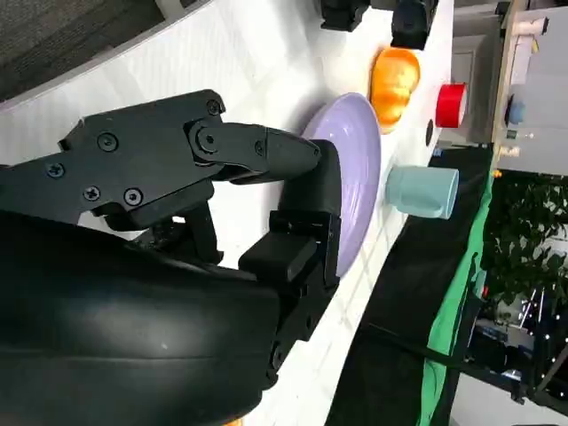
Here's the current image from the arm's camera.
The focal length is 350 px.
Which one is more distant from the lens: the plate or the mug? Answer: The mug.
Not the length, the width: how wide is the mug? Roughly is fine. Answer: The mug: about 10 cm.
